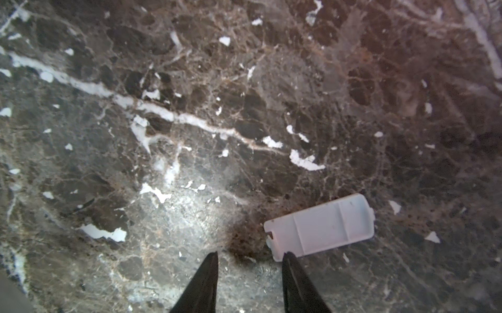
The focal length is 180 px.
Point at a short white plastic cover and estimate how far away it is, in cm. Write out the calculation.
Position in the image: (326, 226)
Edge pixels: (267, 245), (373, 212)
Apparent size = sqrt((373 - 267)**2 + (245 - 212)**2) = 111 px
Physical size ~ 6.5 cm
Depth = focal length * physical size / apparent size = 180 * 6.5 / 111 = 10.5 cm
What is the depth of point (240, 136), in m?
0.104
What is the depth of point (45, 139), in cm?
11.1
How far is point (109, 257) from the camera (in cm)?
11.6
